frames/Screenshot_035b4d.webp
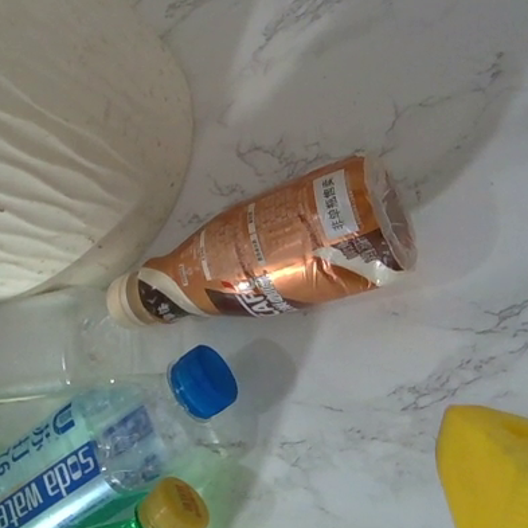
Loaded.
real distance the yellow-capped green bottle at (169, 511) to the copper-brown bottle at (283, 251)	12.7 cm
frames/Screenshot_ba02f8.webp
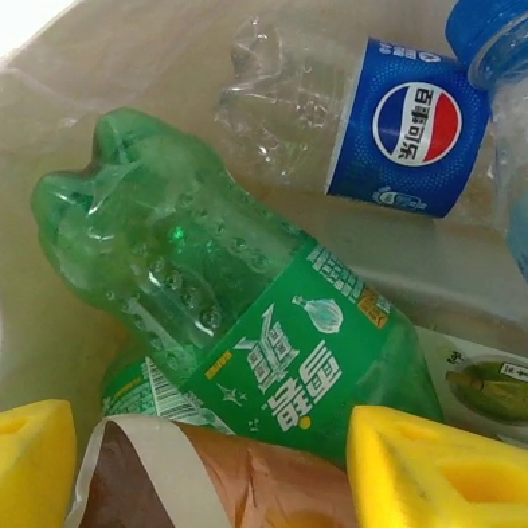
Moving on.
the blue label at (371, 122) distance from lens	17.4 cm
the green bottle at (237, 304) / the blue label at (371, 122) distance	8.2 cm
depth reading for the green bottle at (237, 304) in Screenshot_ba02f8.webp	13.4 cm
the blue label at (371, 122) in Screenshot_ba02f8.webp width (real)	4.2 cm
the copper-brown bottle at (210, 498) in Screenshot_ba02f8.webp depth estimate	8.9 cm
